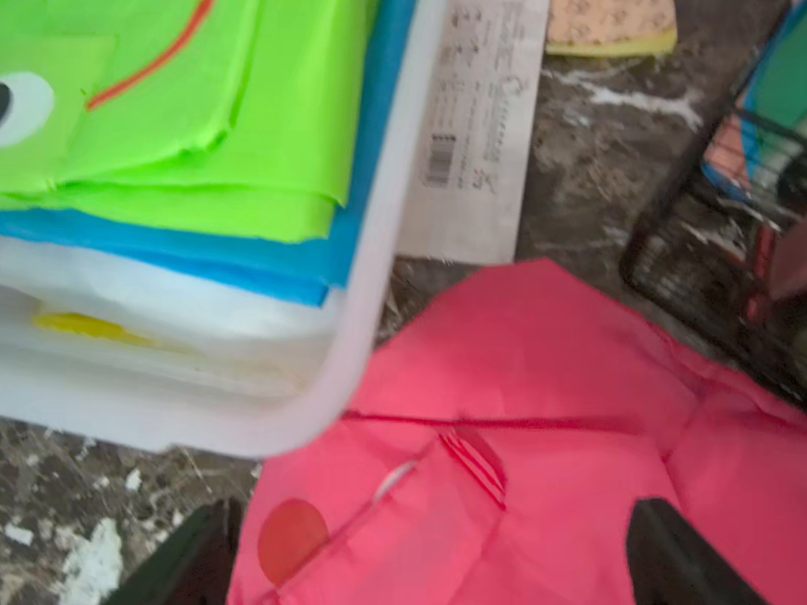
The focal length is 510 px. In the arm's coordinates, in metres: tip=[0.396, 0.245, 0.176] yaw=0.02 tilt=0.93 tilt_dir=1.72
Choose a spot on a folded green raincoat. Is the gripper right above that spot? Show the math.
Folded green raincoat: pixel (189, 52)
Spot straight below the gripper: (477, 521)
Offset right in the picture ≈ -0.106 m
Offset up in the picture ≈ 0.164 m
Picture right, in the arm's axes = (cos(yaw), sin(yaw)) = (cos(0.02), sin(0.02)) = (1.000, 0.020)
Picture up, in the arm's axes = (-sin(yaw), cos(yaw)) = (-0.020, 1.000)
Move = offset right × picture right + offset up × picture up = -0.106 × (1.000, 0.020) + 0.164 × (-0.020, 1.000) = (-0.109, 0.162) m
New position = tip + move = (0.396, 0.245) + (-0.109, 0.162) = (0.287, 0.407) m
Length of the move = √((-0.109)² + 0.162²) = 0.195 m
Lined up (within 0.02 m)? 0.195 ≥ 0.02, so no
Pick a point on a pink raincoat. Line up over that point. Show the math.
Pink raincoat: pixel (565, 418)
Spot straight below the gripper: (477, 521)
Offset right in the picture ≈ 0.041 m
Offset up in the picture ≈ 0.038 m
Picture right, in the arm's axes = (cos(yaw), sin(yaw)) = (cos(0.02), sin(0.02)) = (1.000, 0.020)
Picture up, in the arm's axes = (-sin(yaw), cos(yaw)) = (-0.020, 1.000)
Move = offset right × picture right + offset up × picture up = 0.041 × (1.000, 0.020) + 0.038 × (-0.020, 1.000) = (0.040, 0.039) m
New position = tip + move = (0.396, 0.245) + (0.040, 0.039) = (0.436, 0.284) m
Length of the move = √(0.040² + 0.039²) = 0.056 m
Already lined up (within 0.02 m)? 0.056 ≥ 0.02, so no
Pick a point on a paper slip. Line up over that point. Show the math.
Paper slip: pixel (478, 107)
Spot straight below the gripper: (477, 521)
Offset right in the picture ≈ 0.009 m
Offset up in the picture ≈ 0.210 m
Picture right, in the arm's axes = (cos(yaw), sin(yaw)) = (cos(0.02), sin(0.02)) = (1.000, 0.020)
Picture up, in the arm's axes = (-sin(yaw), cos(yaw)) = (-0.020, 1.000)
Move = offset right × picture right + offset up × picture up = 0.009 × (1.000, 0.020) + 0.210 × (-0.020, 1.000) = (0.005, 0.210) m
New position = tip + move = (0.396, 0.245) + (0.005, 0.210) = (0.401, 0.455) m
Length of the move = √(0.005² + 0.210²) = 0.210 m
Already lined up (within 0.02 m)? 0.210 ≥ 0.02, so no
